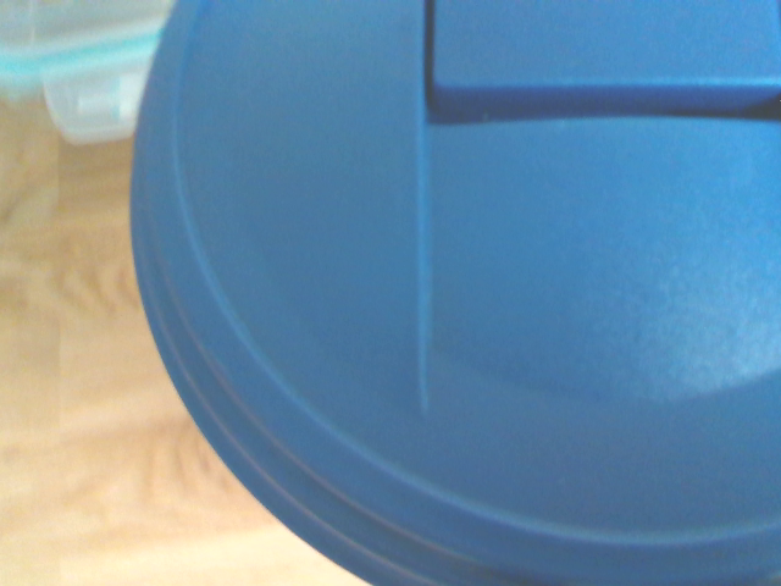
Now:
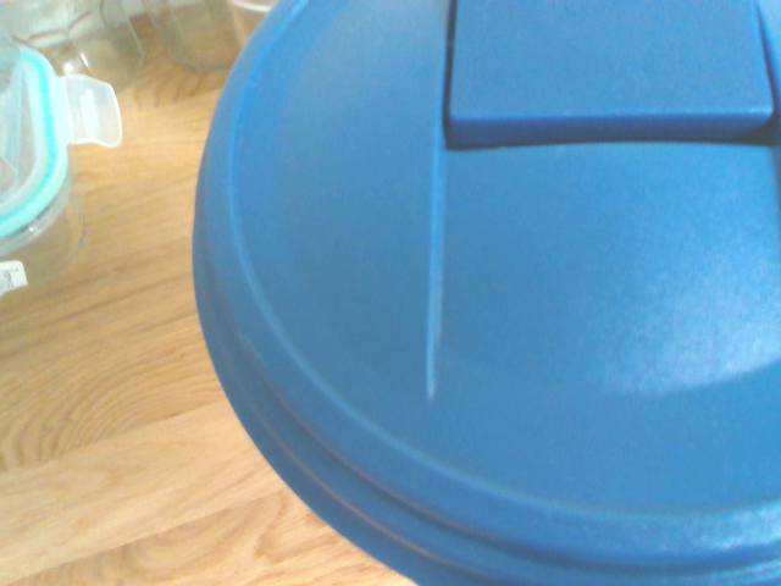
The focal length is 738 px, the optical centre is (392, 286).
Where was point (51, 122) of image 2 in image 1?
out of view
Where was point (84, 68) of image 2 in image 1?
out of view
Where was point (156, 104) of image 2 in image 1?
out of view
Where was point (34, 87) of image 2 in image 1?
out of view
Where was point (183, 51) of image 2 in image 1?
out of view
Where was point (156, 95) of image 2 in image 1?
out of view
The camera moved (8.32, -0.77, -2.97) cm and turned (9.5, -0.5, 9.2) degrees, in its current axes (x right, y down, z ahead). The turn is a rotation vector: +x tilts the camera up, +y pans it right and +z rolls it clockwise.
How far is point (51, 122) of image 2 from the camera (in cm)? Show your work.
Same point in image 1: out of view, so can't triangulate
Depth by eye ≈ 34.5 cm
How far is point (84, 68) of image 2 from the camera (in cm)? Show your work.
Same point in image 1: out of view, so can't triangulate
Depth by eye ≈ 43.0 cm
